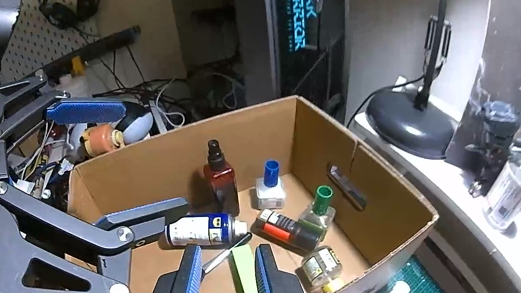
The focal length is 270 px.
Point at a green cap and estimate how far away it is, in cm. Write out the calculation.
Pixel: (324, 193)
Edge pixels: (317, 215), (326, 185)
Apparent size = sqrt((326 - 317)^2 + (215 - 185)^2) = 31 px
Physical size ≈ 4.3 cm
Distance from the camera = focal length * physical size / apparent size = 270 * 4.3 / 31 = 37.5 cm
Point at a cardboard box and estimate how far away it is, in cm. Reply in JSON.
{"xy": [374, 239], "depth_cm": 30.8}
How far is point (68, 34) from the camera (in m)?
0.638
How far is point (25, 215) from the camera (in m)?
0.090
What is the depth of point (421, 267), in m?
0.312
